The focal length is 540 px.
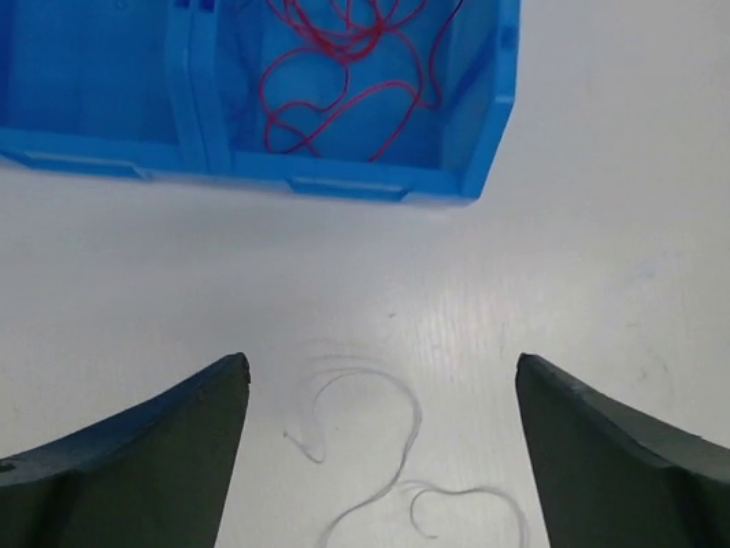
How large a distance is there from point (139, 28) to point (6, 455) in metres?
0.282

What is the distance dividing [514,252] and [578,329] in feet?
0.229

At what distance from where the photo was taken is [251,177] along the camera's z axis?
299mm

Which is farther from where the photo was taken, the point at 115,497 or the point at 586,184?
the point at 586,184

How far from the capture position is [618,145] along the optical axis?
369 millimetres

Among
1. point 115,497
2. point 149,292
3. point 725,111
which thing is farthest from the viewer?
point 725,111

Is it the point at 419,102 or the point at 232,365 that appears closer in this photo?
the point at 232,365

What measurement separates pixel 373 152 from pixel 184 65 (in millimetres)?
141

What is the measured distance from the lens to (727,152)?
1.228 feet

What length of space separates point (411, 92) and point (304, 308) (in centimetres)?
16.0

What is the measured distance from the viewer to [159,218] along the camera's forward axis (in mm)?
349

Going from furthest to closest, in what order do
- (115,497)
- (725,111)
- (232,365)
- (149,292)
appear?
(725,111) → (149,292) → (232,365) → (115,497)

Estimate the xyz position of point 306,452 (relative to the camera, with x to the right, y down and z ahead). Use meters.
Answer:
(-0.038, 0.117, 0.347)

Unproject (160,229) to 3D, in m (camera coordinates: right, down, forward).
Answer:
(-0.130, -0.028, 0.348)

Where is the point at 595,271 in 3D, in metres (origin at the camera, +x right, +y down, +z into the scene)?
(0.159, -0.001, 0.364)

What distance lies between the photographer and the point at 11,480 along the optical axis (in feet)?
0.213

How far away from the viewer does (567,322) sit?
36.2 cm

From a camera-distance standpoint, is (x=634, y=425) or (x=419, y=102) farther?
(x=419, y=102)

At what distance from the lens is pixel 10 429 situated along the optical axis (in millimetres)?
338

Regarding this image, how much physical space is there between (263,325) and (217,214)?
0.077 meters

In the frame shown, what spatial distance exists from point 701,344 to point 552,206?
0.482ft

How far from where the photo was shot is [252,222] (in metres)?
0.352

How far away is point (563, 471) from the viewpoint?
0.110 m
